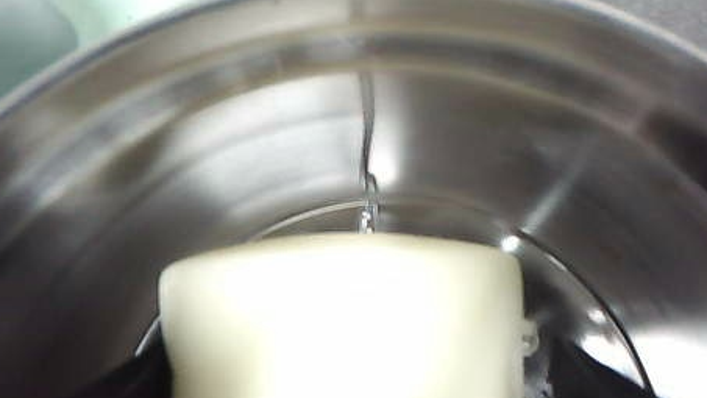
[request] Is the ochre-brown fruit seen at x=259, y=58 sitting left or right of the fingertips?
[reply] This photo doesn't show any ochre-brown fruit.
[request] If I want the fingers aimed exactly at the pot seen at x=475, y=88, how do I shift them without going forward, in cm?
[reply] right by 1.6 centimetres, then up by 4.9 centimetres
